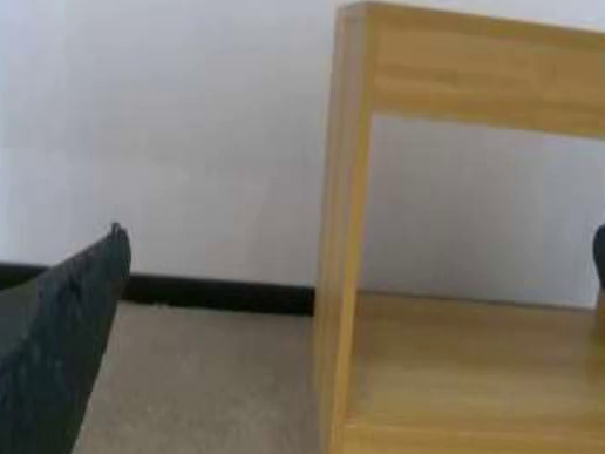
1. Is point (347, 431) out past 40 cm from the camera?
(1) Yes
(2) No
1
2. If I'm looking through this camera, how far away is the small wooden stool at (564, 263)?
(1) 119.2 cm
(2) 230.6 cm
1
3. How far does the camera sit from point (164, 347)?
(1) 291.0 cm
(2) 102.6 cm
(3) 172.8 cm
2
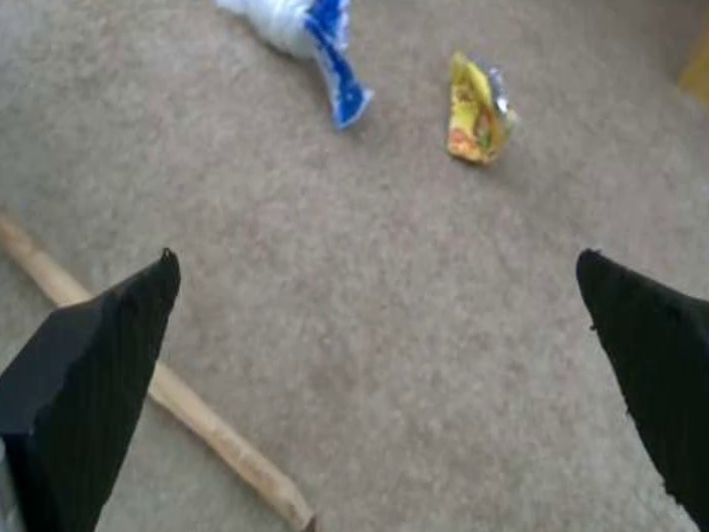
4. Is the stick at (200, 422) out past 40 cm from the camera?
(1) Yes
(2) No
2
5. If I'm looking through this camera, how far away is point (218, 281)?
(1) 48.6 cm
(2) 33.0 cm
2
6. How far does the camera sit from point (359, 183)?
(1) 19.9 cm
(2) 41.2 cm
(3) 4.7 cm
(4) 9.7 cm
2
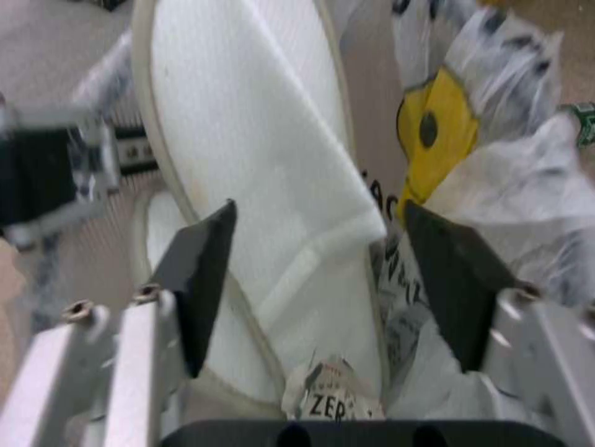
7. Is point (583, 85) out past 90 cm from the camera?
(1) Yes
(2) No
2
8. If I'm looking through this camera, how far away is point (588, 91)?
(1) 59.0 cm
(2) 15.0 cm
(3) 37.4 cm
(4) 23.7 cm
1
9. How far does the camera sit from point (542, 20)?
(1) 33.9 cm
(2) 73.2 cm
2
